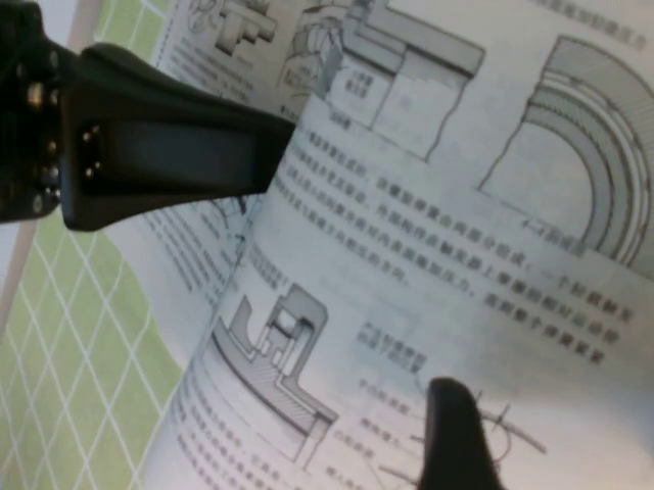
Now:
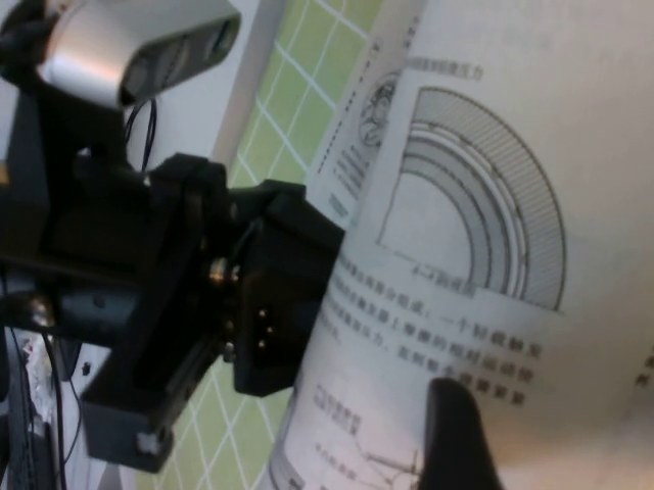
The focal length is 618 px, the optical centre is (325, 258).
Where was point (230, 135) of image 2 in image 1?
hidden
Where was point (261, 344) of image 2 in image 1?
[88, 173]
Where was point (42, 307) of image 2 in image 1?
out of view
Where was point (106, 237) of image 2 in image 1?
out of view
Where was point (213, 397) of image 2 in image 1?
[66, 336]
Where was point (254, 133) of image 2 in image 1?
hidden
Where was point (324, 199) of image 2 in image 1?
hidden
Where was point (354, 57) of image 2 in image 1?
out of view
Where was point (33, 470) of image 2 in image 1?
out of view
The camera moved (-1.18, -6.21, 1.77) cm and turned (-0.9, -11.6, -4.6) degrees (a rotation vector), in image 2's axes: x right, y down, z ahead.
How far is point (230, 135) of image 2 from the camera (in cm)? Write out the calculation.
Match in image 1: hidden, so can't triangulate
Depth: about 51.0 cm
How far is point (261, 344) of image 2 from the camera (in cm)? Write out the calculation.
Match in image 1: (88, 173)
Lens distortion: small
Without the rotation = (88, 173) rotated by (0.9, 11.6, 4.6) degrees = (230, 155)
Shift in y = 155 - 344 = -189 px
Pixels from centre = 155 - 258 = -103 px
Depth = (focal length * move down - pixels from centre * move ahead) / shift = (618 * (-6.21) - (-103) * 1.77) / (-189) = (-3837.78 - (-182.31)) / (-189) = -3655.47 / (-189) = 19.3 cm
